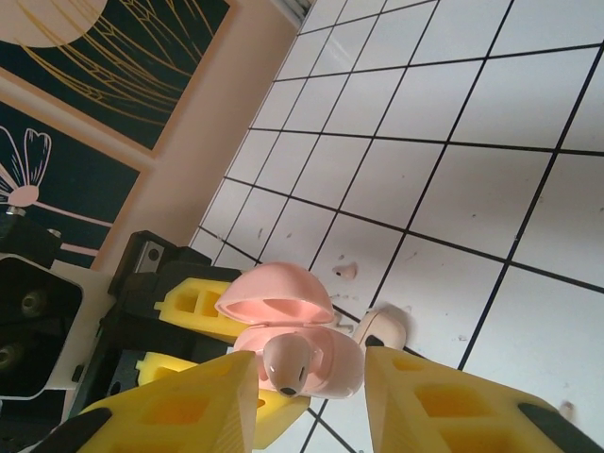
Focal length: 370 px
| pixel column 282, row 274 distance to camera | 11.7cm |
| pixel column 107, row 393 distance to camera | 15.6cm |
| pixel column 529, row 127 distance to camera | 32.3cm |
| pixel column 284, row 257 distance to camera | 48.0cm |
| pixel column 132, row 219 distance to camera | 67.3cm |
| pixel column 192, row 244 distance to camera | 66.2cm |
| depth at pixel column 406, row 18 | 49.6cm |
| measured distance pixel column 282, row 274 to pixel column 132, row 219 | 63.3cm |
